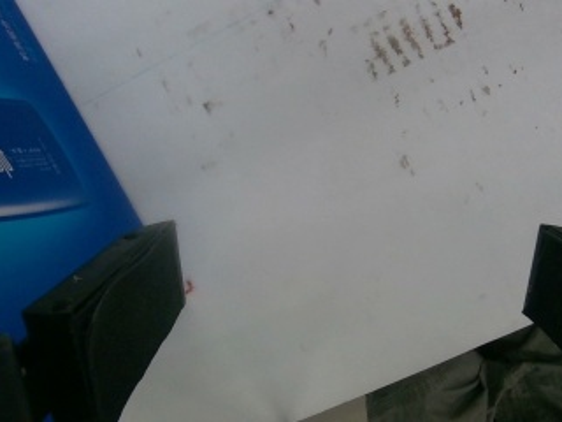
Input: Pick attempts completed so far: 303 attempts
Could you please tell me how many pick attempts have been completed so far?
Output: So far, 303 pick attempts have been completed.
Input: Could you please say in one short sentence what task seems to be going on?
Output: The gripper is held open over a flat surface, but the exact task isn't clear.
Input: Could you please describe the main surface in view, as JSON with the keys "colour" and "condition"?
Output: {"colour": "white", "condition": "marked with smudges"}
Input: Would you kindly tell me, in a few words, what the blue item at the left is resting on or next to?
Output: The pale, flat surface
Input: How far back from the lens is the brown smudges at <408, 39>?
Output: 0.253 metres
